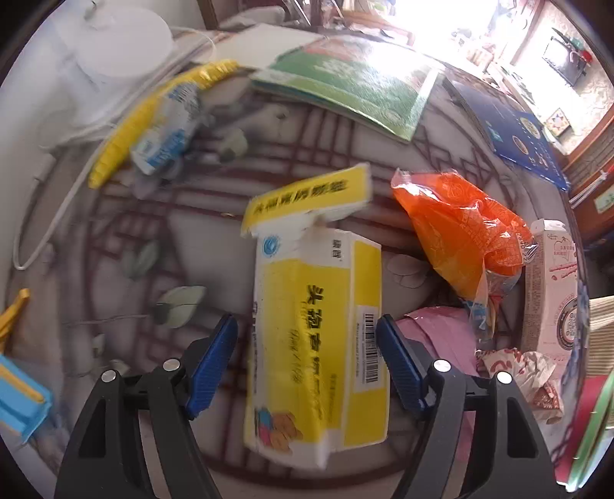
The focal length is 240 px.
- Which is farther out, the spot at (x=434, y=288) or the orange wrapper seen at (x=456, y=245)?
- the spot at (x=434, y=288)
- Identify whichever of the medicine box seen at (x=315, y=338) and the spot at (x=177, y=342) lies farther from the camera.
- the spot at (x=177, y=342)
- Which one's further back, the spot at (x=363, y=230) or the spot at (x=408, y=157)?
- the spot at (x=408, y=157)
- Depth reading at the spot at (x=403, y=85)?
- 0.217 m
